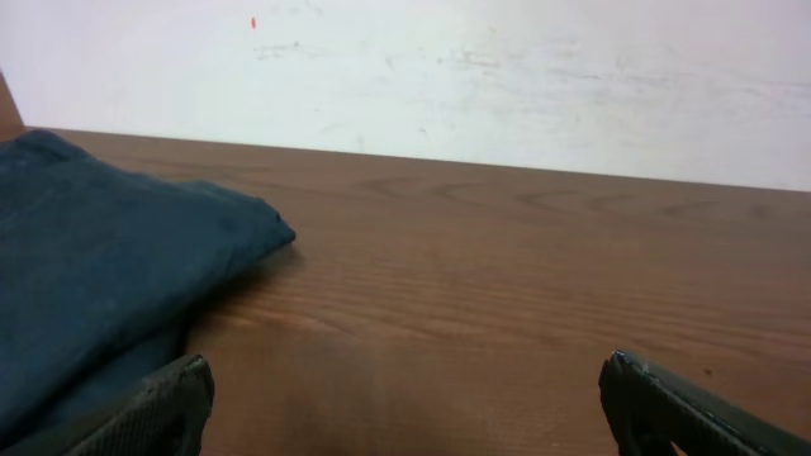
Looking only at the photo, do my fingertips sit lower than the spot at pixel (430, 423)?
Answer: no
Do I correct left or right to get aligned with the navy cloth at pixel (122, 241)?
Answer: left
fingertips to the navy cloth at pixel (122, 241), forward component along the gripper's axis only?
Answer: 0.150 m
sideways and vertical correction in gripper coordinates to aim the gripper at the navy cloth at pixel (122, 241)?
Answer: left by 0.175 m / down by 0.045 m
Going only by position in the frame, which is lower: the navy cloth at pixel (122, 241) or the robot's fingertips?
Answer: the robot's fingertips
